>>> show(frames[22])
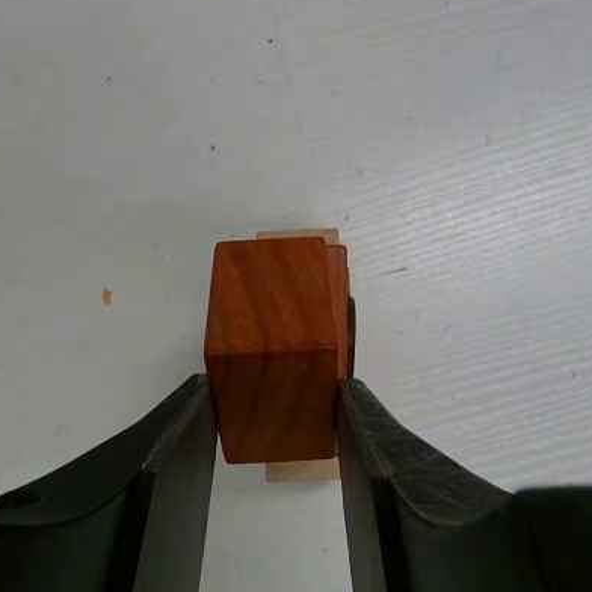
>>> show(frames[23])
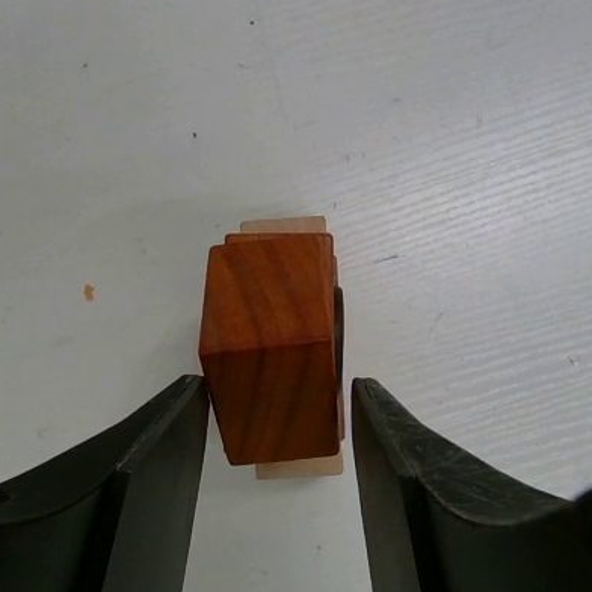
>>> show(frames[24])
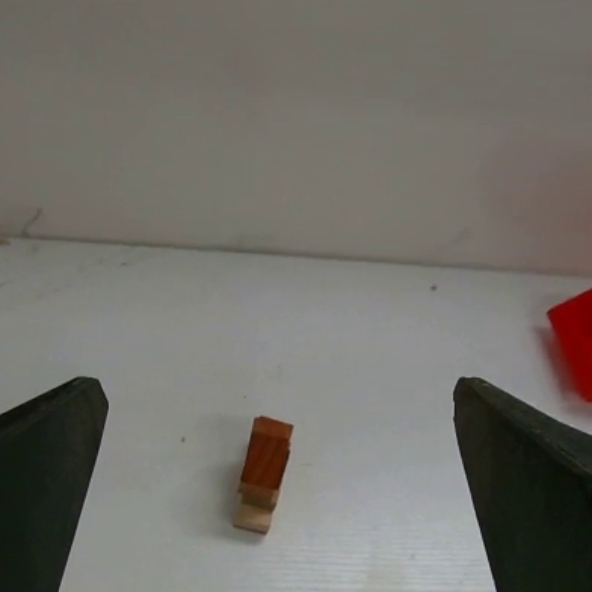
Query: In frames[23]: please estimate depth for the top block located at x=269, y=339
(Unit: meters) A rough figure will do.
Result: 0.13 meters
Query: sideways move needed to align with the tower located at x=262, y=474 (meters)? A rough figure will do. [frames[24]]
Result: left by 0.02 meters
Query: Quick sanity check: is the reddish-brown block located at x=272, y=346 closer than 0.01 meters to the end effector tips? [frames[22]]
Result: no
